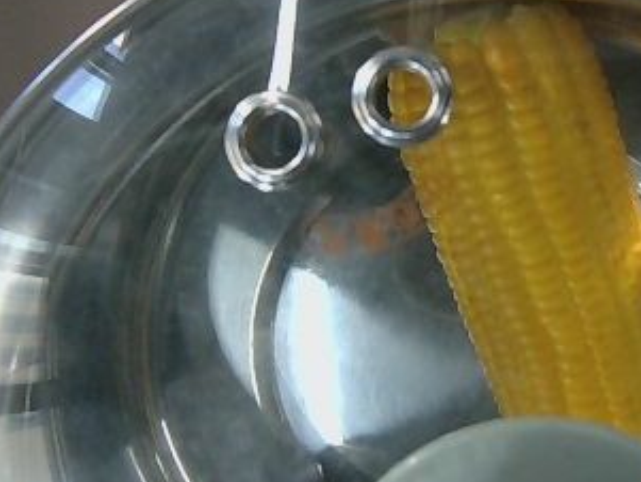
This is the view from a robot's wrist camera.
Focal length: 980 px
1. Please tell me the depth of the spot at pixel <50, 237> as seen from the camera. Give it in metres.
The depth is 0.203 metres.
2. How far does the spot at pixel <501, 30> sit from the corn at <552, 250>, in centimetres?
approx 5.0 centimetres
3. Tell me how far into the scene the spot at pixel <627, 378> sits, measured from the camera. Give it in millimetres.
Around 224 millimetres.
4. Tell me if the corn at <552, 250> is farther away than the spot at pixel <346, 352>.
nope
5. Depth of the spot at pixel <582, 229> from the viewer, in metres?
Somewhere near 0.215 metres.
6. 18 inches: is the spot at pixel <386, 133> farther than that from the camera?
nope
